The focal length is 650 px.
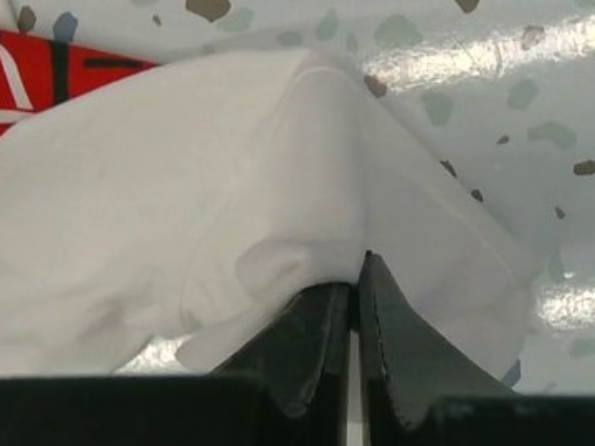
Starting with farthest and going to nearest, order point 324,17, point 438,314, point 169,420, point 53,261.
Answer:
1. point 53,261
2. point 324,17
3. point 438,314
4. point 169,420

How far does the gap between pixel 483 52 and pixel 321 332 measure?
0.645ft

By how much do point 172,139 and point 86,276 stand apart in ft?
0.243

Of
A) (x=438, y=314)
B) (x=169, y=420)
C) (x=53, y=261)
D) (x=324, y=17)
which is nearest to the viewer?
(x=169, y=420)

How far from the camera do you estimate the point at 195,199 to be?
283mm

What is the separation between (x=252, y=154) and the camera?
0.897 ft

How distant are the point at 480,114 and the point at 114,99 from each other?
0.507ft

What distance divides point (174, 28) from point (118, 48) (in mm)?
29

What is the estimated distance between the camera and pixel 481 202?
0.879 ft

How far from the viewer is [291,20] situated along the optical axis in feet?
0.912

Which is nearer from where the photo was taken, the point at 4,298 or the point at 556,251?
the point at 556,251

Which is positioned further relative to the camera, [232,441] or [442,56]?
[442,56]

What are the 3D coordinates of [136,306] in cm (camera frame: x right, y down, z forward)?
(-7.1, 3.7, 30.2)

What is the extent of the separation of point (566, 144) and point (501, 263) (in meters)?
0.056

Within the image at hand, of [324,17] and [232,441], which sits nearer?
[232,441]

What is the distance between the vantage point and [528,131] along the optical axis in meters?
0.258

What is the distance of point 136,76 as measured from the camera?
280mm

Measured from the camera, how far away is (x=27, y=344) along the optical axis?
1.044 feet

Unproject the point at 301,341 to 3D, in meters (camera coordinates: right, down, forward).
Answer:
(0.001, 0.017, 0.094)

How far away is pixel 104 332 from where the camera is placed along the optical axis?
30.7 centimetres

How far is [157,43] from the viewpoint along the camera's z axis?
11.64 inches

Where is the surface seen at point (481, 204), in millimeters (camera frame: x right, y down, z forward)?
(78, -8, 268)

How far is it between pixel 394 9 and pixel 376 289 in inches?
7.14
